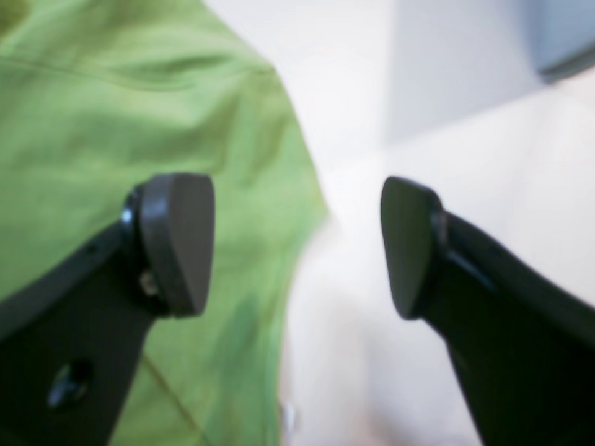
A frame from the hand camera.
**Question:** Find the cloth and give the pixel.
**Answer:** (22, 155)

